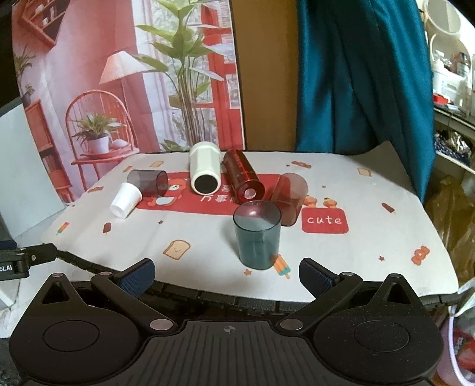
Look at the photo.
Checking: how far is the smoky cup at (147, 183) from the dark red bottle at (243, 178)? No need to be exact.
9 inches
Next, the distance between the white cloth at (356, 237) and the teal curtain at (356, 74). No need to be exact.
16 inches
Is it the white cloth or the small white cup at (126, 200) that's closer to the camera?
The white cloth
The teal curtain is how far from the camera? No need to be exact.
16 inches
